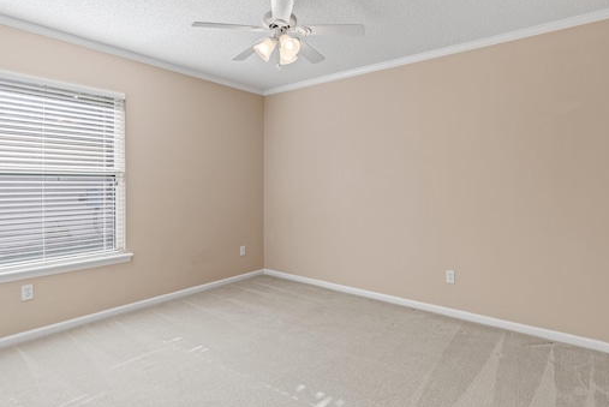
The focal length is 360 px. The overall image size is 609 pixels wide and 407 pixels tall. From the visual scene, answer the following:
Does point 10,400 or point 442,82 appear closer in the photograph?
point 10,400

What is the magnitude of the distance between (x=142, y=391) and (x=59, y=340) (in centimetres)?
117

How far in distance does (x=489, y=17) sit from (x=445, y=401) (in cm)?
265

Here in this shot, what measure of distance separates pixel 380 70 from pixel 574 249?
7.76 feet

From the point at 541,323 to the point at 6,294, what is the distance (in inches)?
164

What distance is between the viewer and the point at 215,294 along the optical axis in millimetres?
4093

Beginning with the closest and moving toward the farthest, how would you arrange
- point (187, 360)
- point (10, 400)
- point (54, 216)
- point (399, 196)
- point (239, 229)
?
point (10, 400)
point (187, 360)
point (54, 216)
point (399, 196)
point (239, 229)

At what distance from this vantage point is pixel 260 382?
2340 mm

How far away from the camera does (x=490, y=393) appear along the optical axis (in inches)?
86.3

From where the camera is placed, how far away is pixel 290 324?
3247 millimetres

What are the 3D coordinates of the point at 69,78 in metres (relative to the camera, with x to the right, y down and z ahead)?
(-2.00, -1.07, 3.06)

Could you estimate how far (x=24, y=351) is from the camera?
2.74 m

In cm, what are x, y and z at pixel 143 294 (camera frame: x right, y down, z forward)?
(-160, 90, 369)

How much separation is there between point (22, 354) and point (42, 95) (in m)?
1.98

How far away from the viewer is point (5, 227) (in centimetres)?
282

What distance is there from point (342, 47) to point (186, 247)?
2648 mm

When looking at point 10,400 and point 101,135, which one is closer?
point 10,400

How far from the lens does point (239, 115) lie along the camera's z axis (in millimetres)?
4542

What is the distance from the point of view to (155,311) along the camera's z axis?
3.57m

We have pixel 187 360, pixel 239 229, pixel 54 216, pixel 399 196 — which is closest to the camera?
pixel 187 360

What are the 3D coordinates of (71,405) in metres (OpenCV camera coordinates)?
(-1.30, 1.12, 2.10)

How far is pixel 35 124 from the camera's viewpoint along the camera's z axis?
115 inches

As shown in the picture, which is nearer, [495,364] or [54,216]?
[495,364]
